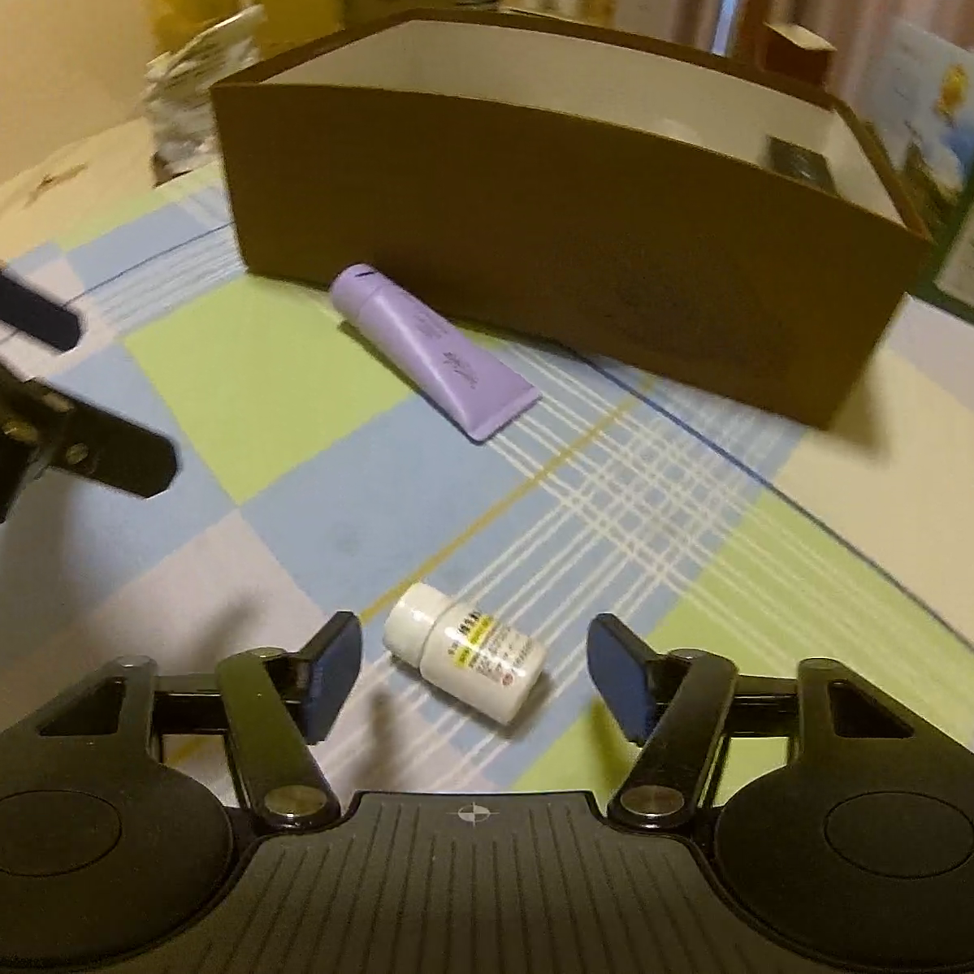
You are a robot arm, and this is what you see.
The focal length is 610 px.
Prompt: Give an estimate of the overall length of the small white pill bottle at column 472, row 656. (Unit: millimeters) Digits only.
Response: 48

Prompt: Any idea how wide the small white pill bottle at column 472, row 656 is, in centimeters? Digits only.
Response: 2.6

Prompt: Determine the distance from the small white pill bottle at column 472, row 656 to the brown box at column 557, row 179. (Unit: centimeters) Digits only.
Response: 18.6

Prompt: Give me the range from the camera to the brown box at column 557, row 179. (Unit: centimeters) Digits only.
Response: 22.7

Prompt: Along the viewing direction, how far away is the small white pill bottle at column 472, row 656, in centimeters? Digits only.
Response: 17.0

